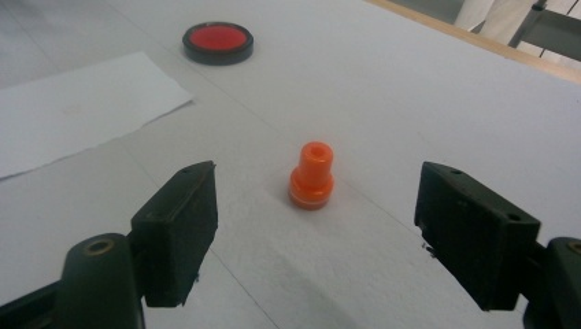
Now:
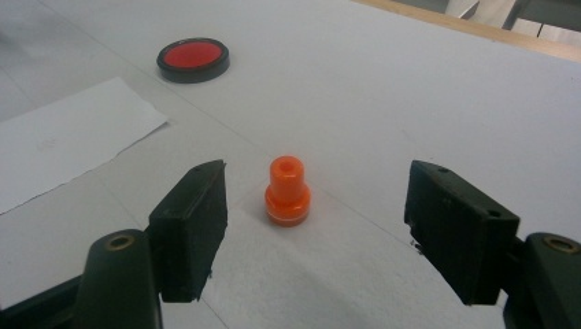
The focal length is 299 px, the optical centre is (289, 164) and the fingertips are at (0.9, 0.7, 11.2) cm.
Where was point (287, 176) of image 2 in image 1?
[317, 160]
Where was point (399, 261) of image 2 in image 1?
[412, 251]
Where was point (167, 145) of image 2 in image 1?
[192, 123]
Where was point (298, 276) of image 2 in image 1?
[318, 256]
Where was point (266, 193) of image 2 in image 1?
[292, 176]
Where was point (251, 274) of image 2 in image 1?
[273, 250]
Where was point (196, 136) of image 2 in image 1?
[220, 117]
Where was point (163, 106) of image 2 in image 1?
[188, 84]
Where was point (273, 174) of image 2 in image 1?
[303, 157]
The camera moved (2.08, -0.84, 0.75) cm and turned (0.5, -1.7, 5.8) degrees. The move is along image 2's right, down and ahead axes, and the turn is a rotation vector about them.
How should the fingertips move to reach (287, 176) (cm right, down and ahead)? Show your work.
In image 1: (317, 160)
Lens distortion: small
Without the rotation = (317, 160) rotated by (-0.5, 1.7, -5.8) degrees = (326, 159)
Disparity in x = 326 - 287 = 39 px
Pixels from centre = 326 - 289 = 37 px
Depth = (focal length * move right - pixels from centre * move ahead) / disparity = (299 * 2.08 - 37 * 0.75) / 39 = (621.92 - 27.75) / 39 = 594.17 / 39 = 15.2 cm
Right of the camera = (x - centre x) * depth / focal length = (287 - 289) * 15.2 / 299 = -0.1 cm
Down from the camera = (y - centre y) * depth / focal length = (176 - 164) * 15.2 / 299 = 0.6 cm
From the fingertips = (right, down, depth) - fingertips = (-0.1, 0.6, 15.2) - (0.9, 0.7, 11.2) = (-1.0, -0.1, 4.0) cm
Between the fingers? no
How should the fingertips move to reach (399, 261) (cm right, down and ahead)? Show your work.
In image 1: (412, 251)
Lens distortion: small
Without the rotation = (412, 251) rotated by (-0.5, 1.7, -5.8) degrees = (431, 241)
Disparity in x = 431 - 399 = 32 px
Pixels from centre = 431 - 289 = 142 px
Depth = (focal length * move right - pixels from centre * move ahead) / disparity = (299 * 2.08 - 142 * 0.75) / 32 = (621.92 - 106.5) / 32 = 515.42 / 32 = 16.1 cm
Right of the camera = (x - centre x) * depth / focal length = (399 - 289) * 16.1 / 299 = 5.9 cm
Down from the camera = (y - centre y) * depth / focal length = (261 - 164) * 16.1 / 299 = 5.2 cm
From the fingertips = (right, down, depth) - fingertips = (5.9, 5.2, 16.1) - (0.9, 0.7, 11.2) = (5.0, 4.5, 4.9) cm
Between the fingers? no
